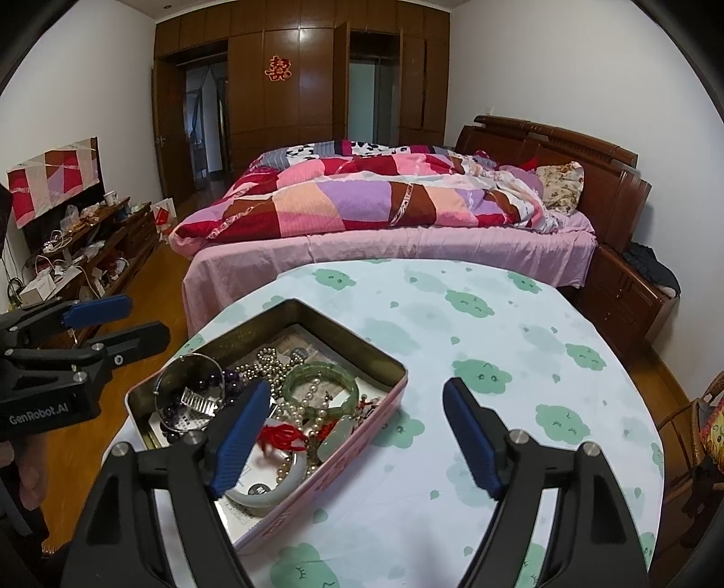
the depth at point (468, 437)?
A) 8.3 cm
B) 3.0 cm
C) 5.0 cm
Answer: A
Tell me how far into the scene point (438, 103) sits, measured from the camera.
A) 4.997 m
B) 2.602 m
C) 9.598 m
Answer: B
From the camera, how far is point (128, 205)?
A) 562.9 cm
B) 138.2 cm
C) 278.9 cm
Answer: B
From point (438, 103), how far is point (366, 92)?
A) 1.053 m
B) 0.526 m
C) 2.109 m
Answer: A
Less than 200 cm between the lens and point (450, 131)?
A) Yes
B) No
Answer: B
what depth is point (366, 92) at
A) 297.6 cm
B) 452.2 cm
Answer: A
